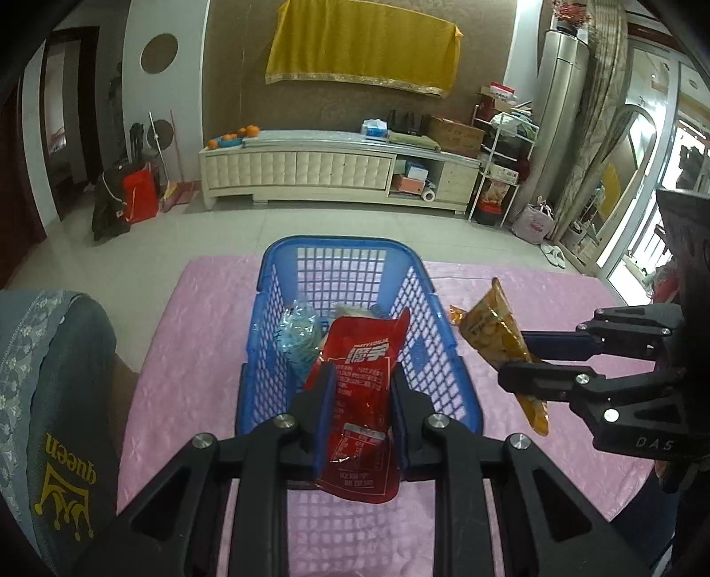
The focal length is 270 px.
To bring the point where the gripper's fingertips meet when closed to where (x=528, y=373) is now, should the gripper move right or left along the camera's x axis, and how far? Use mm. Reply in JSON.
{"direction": "right", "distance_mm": 84}

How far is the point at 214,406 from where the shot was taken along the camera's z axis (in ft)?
0.871

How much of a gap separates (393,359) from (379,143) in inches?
59.64

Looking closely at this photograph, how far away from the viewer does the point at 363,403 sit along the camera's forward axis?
10.4 centimetres

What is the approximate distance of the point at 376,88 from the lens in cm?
133.1

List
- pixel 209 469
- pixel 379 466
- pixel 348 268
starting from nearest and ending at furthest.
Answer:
1. pixel 209 469
2. pixel 379 466
3. pixel 348 268

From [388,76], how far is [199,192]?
57.14 inches

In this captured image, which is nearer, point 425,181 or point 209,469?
point 209,469

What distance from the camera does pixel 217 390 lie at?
281 mm

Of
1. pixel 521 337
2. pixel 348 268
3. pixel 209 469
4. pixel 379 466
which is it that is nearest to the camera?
pixel 209 469

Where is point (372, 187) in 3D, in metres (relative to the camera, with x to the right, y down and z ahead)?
(0.077, -0.663, 1.510)

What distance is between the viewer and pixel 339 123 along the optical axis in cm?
148.5

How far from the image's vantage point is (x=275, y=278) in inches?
11.12

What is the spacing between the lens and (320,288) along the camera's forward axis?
348 mm

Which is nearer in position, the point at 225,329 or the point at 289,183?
the point at 225,329

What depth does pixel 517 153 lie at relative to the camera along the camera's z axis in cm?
136.7

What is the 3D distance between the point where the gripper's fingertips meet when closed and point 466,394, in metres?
0.112

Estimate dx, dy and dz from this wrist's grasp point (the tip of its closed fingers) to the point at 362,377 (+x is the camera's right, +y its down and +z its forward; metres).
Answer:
(0.001, -0.003, -0.021)

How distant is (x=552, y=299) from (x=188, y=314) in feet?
2.309

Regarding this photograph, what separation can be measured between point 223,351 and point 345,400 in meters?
0.277

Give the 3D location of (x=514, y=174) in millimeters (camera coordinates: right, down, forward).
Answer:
(1006, -819, 1424)

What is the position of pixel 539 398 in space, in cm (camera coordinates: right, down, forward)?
(8.9, 4.8, 10.7)

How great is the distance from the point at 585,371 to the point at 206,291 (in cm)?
46.5

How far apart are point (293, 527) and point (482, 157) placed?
1.903 metres

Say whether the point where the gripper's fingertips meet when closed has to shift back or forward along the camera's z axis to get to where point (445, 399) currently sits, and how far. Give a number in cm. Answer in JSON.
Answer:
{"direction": "forward", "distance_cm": 8.7}

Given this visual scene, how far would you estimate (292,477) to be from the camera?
0.064m
